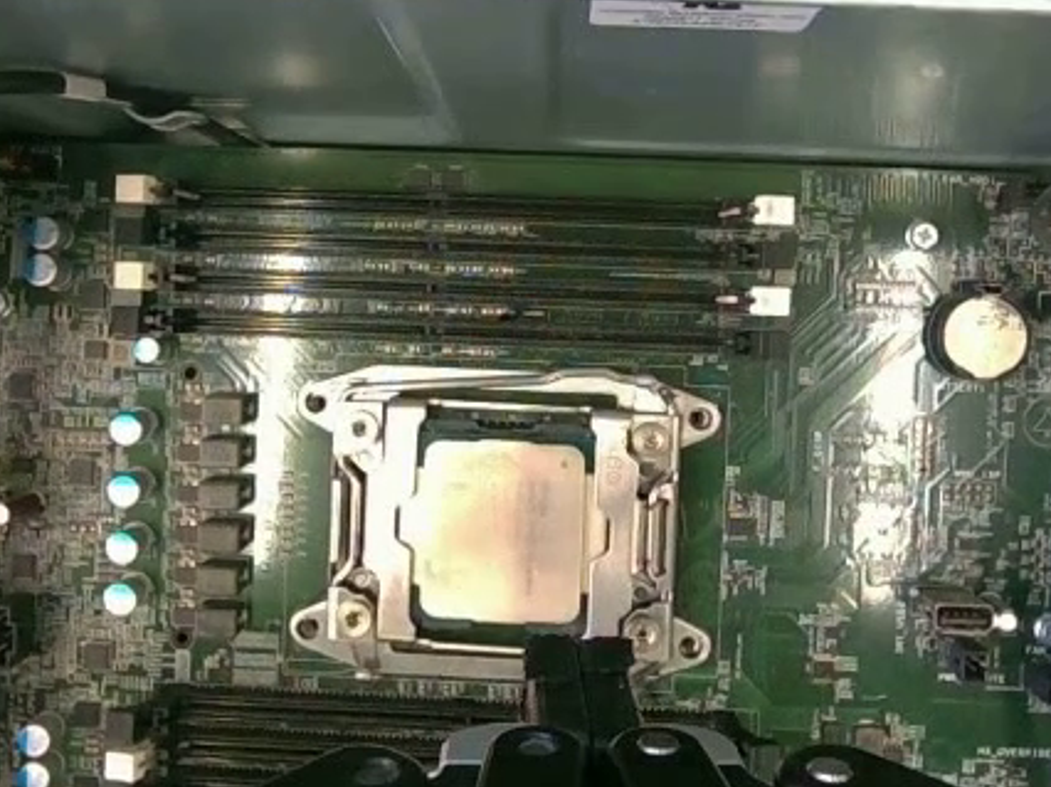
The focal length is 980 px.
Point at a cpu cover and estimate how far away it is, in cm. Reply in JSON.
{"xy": [662, 531], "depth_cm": 23.1}
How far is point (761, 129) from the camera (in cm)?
20.3
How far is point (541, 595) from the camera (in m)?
0.231
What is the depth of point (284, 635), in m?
0.240
